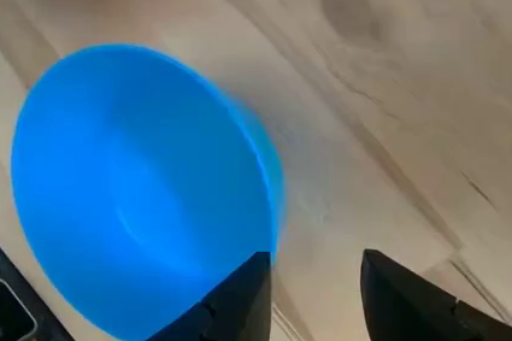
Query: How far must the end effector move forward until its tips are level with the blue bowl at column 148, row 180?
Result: Around 9.0cm.
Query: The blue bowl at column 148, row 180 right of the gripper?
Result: No.
